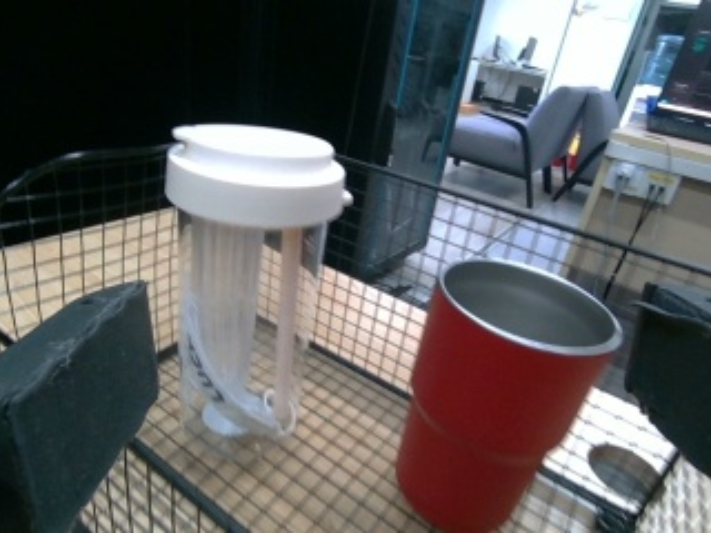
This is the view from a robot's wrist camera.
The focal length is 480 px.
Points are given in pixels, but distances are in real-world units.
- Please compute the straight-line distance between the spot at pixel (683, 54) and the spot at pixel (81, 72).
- 168.9 centimeters.
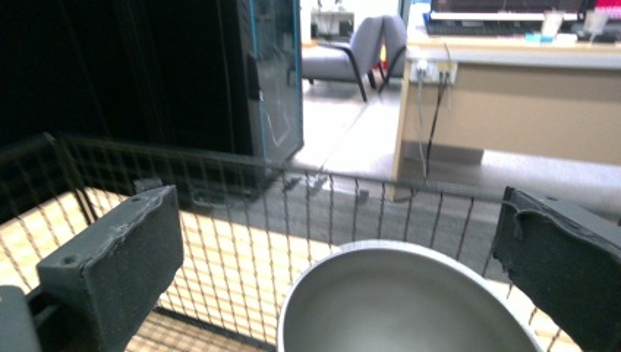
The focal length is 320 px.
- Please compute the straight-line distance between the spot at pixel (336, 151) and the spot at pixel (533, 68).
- 114.0 centimeters.
